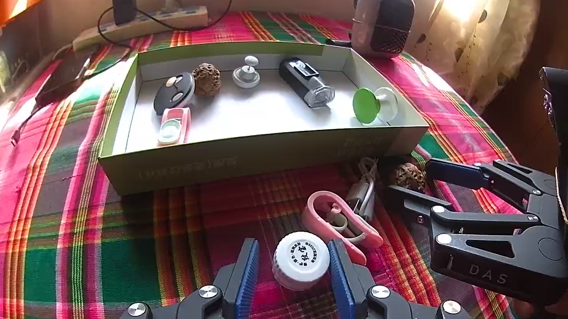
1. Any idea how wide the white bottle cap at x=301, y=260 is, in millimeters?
25 mm, roughly.
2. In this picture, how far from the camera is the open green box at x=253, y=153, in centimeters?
Roughly 13.8 cm from the viewpoint.
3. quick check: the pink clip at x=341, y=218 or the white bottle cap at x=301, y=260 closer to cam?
The white bottle cap sits closer.
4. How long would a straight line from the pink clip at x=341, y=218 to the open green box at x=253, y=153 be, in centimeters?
They're about 6.3 cm apart.
